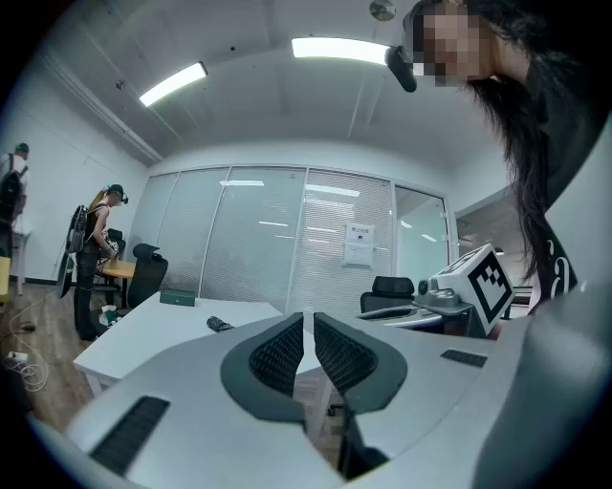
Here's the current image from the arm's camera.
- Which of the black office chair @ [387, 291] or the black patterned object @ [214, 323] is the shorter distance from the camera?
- The black patterned object
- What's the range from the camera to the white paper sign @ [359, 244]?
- 151.9 cm
